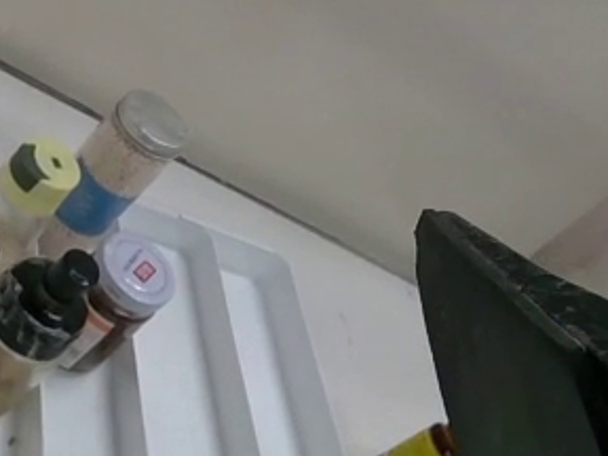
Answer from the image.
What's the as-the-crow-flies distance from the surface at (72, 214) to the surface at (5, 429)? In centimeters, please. about 16.4 centimeters
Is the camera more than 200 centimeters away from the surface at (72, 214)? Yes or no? no
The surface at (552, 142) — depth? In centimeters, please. about 100.2 centimeters
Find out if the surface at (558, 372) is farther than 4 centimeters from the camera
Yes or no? yes
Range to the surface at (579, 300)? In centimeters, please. about 10.4 centimeters
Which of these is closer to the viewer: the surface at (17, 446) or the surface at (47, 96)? the surface at (17, 446)
